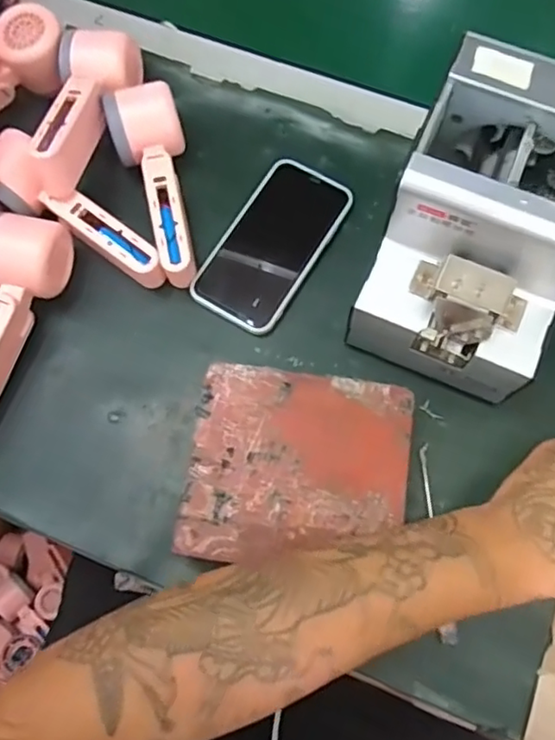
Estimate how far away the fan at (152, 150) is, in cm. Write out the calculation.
Edges: (127, 87), (189, 285)
Actual span ≈ 16.5 cm
Span in pixels = sqrt((189 - 127)^2 + (285 - 87)^2) = 207 px
Focal length ≈ 620 px
Distance from the camera = focal length * actual span / span in pixels = 620 * 16.5 / 207 = 49.4 cm
